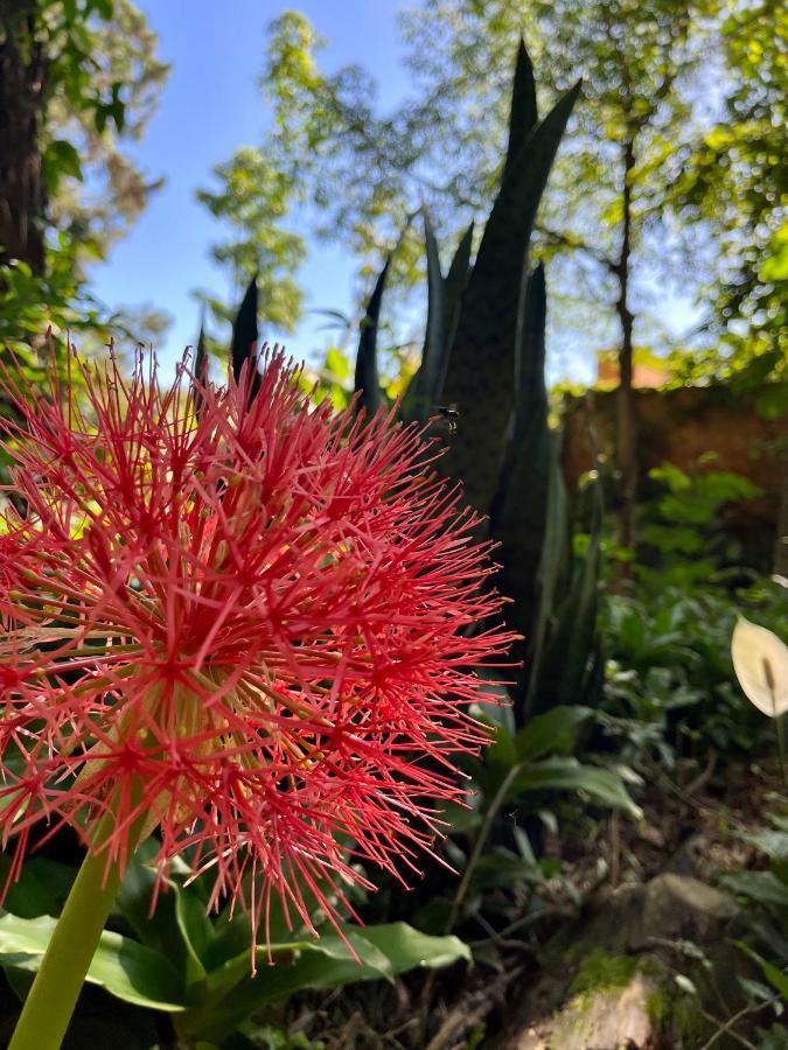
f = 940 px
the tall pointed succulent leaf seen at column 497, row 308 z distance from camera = 1.161 m
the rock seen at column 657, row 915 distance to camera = 1.064 m
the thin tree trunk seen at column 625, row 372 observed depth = 3.573 m
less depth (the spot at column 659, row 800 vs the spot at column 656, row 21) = The spot at column 659, row 800
